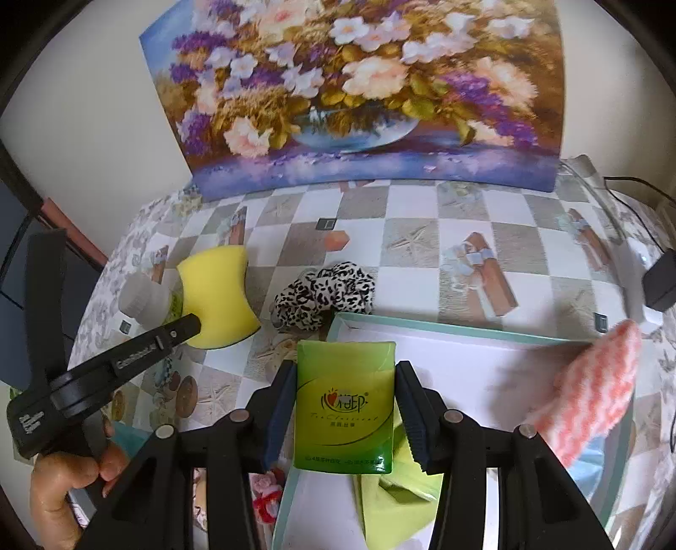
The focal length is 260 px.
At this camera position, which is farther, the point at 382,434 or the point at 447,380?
the point at 447,380

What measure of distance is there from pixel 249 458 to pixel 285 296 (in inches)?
7.66

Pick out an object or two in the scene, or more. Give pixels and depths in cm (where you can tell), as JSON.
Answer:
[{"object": "shallow box", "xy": [465, 330], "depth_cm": 18.7}, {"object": "pink-and-white striped cloth", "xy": [592, 385]}, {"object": "flower painting", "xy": [359, 93], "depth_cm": 24.0}, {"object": "green tissue pack", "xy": [344, 402], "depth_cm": 10.7}, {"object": "sponge", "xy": [218, 296], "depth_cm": 20.9}, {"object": "leopard-print scrunchie", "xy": [325, 294], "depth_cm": 22.7}]

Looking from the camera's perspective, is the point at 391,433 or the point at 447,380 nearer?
the point at 391,433

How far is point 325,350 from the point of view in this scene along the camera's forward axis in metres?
0.116

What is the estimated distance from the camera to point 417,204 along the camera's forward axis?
0.290m

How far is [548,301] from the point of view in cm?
19.5

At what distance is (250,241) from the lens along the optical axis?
336mm

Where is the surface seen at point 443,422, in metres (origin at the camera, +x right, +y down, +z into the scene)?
(0.032, 0.040, 0.072)

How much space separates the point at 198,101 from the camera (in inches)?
10.54

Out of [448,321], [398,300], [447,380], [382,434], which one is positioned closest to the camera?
[382,434]

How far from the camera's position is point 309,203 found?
0.338 metres

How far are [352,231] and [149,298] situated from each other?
24.2 cm

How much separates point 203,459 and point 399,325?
0.174m

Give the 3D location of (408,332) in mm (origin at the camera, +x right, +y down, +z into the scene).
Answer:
(56, 30, 215)

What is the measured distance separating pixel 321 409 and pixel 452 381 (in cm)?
13.2

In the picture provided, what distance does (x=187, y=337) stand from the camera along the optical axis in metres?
0.181

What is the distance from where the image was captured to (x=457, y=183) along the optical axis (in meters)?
0.294
